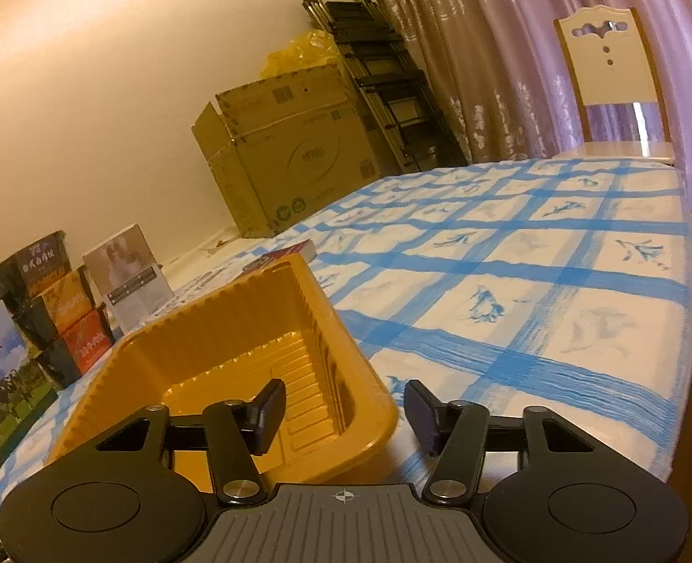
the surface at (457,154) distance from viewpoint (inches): 69
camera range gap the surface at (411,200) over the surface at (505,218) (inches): 10
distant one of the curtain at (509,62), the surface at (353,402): curtain at (509,62)
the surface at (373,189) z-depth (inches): 36
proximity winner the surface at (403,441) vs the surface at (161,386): surface at (403,441)
